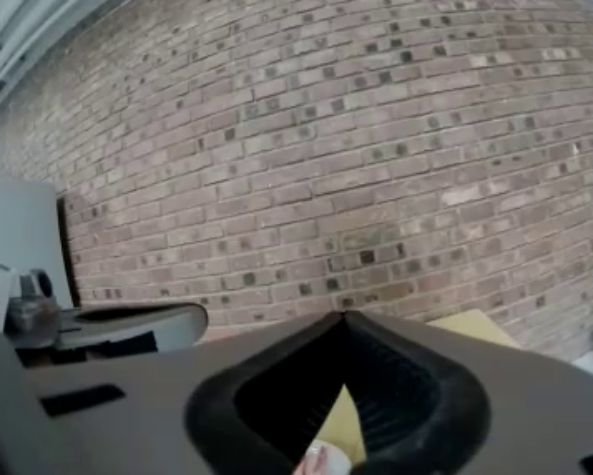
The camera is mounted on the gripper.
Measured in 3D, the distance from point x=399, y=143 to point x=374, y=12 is 19.2 in.
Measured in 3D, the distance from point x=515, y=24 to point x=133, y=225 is 64.6 in.
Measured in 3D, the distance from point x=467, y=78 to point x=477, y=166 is 11.5 in.
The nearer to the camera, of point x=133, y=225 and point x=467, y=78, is point x=467, y=78.
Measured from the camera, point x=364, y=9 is 23.9 in away.
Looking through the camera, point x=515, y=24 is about 18.2 in away.
